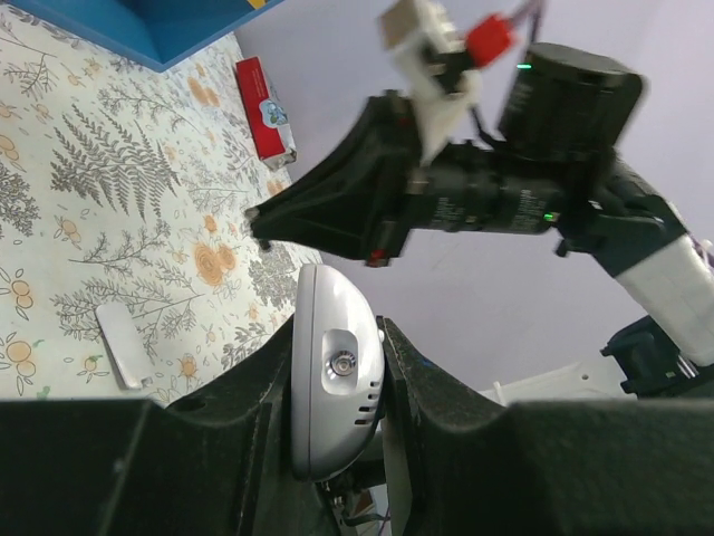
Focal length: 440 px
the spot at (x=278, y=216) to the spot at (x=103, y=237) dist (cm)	13.2
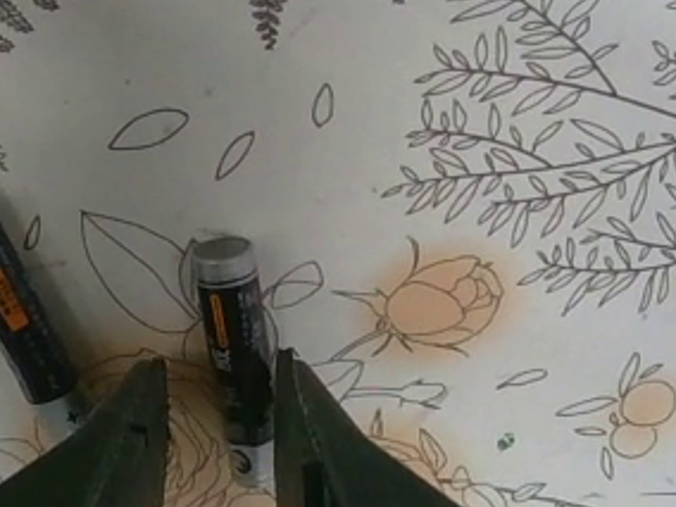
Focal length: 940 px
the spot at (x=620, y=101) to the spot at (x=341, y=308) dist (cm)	5.3
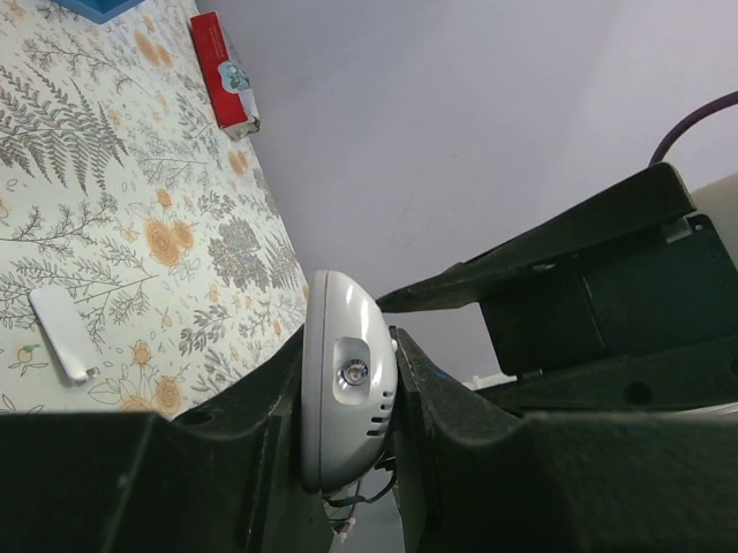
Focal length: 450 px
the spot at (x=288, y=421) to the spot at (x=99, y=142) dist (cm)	38.1
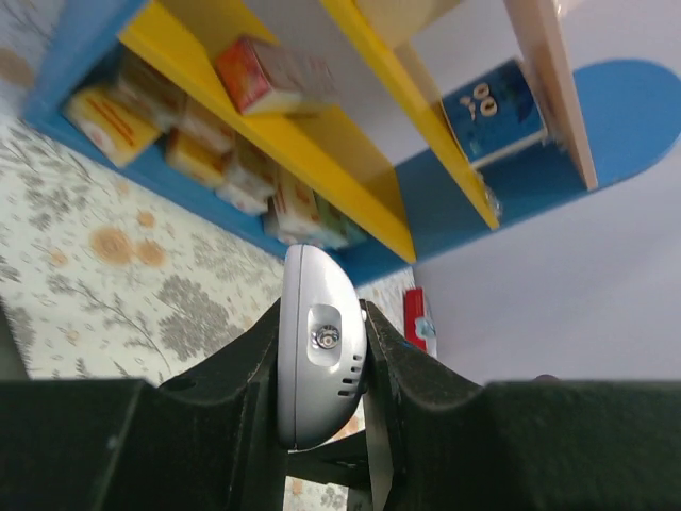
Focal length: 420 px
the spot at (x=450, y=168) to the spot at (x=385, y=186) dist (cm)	19.5
